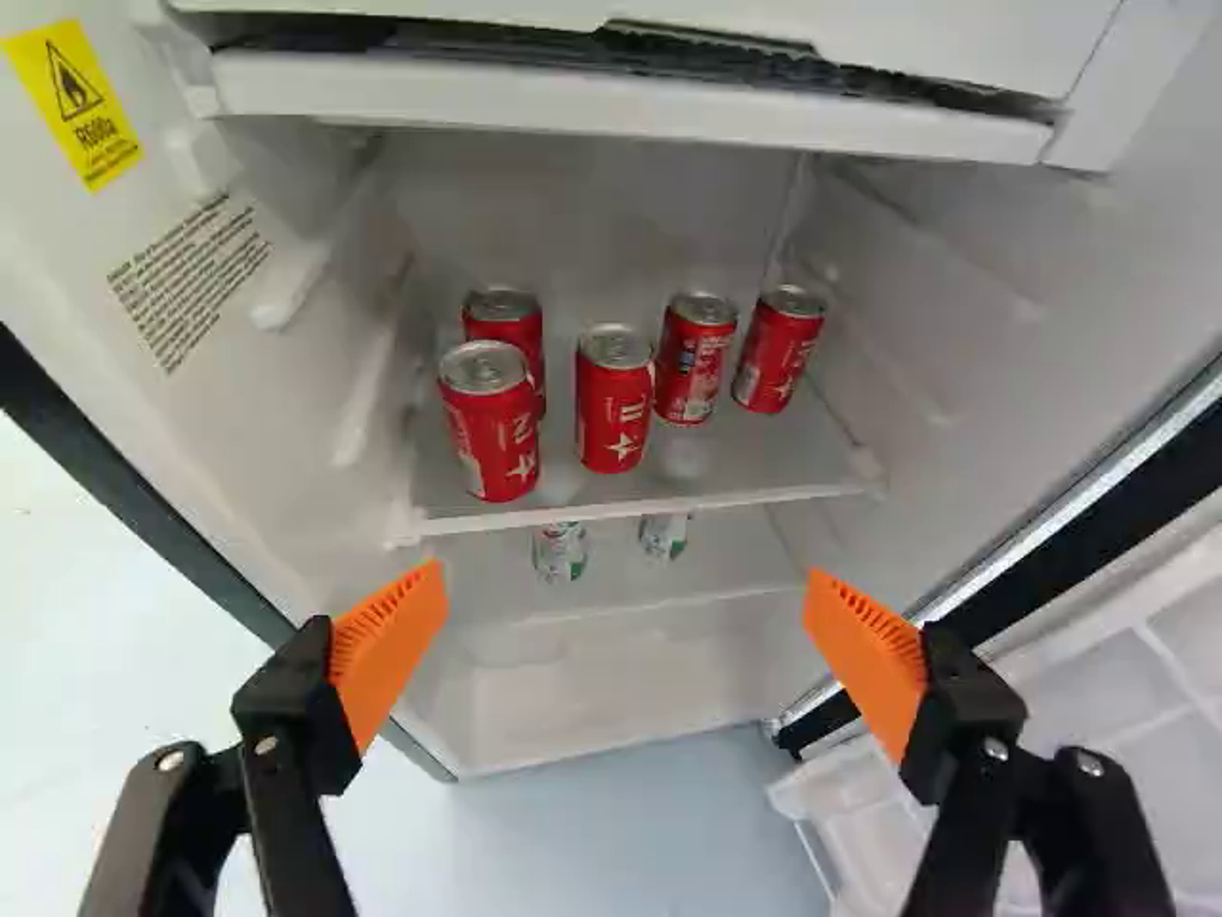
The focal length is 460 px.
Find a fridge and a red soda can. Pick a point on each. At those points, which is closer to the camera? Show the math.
Fridge: pixel (264, 191), depth ≈ 18.9 cm
Red soda can: pixel (485, 383), depth ≈ 26.9 cm
Depths: 18.9 < 26.9
Closer to the camera: fridge
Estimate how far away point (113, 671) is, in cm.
58.7
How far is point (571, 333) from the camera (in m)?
0.507
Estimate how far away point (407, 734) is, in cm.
38.2
